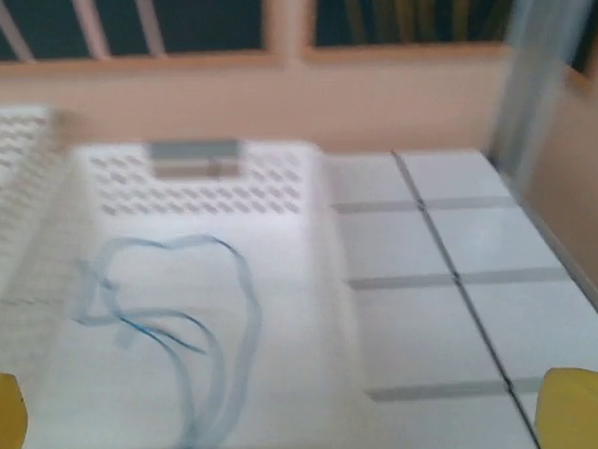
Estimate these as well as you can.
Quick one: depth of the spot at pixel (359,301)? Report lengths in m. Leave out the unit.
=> 0.411
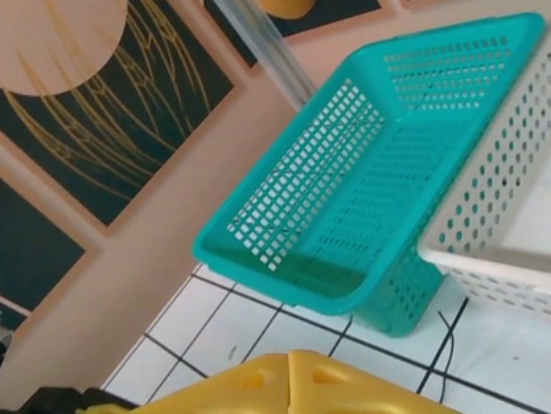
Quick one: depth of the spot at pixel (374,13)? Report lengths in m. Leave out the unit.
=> 0.708
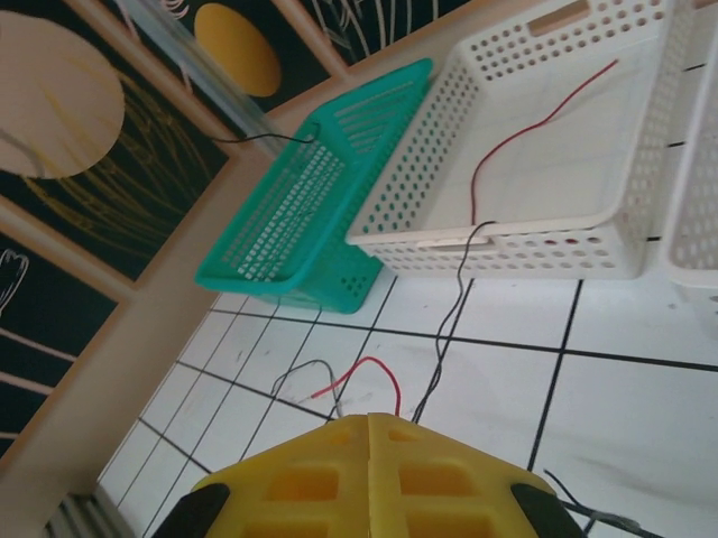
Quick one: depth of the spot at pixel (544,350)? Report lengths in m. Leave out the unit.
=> 0.328
